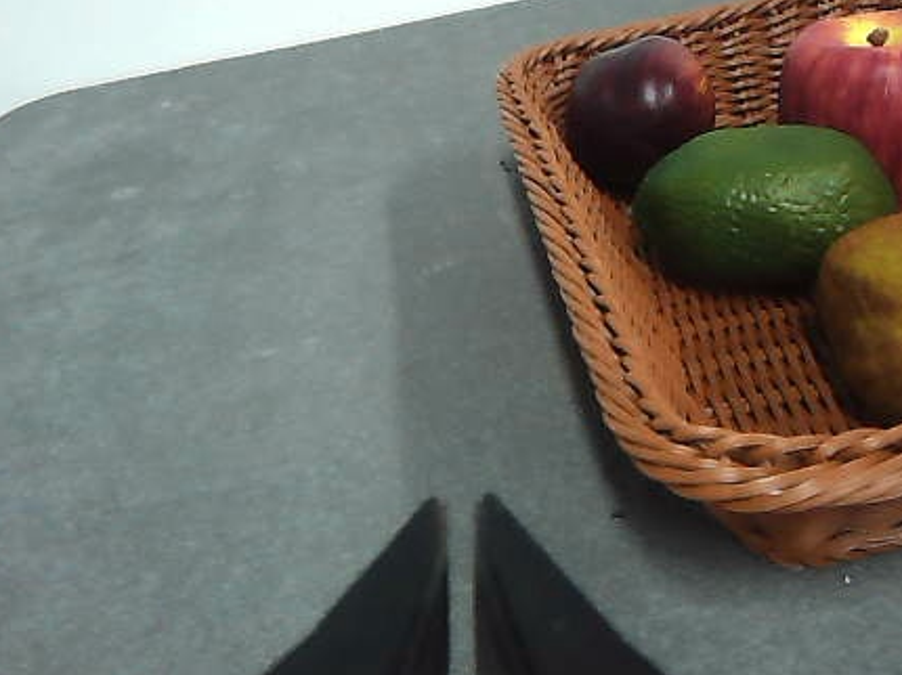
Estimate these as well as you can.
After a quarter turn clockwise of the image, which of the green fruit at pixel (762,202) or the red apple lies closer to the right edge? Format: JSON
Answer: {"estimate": "the red apple"}
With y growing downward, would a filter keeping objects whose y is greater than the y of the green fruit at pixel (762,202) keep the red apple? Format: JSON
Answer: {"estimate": "no"}
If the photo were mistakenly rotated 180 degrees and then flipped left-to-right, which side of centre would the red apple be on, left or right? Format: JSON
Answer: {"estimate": "right"}
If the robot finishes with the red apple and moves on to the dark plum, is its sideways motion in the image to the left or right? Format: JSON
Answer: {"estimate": "left"}
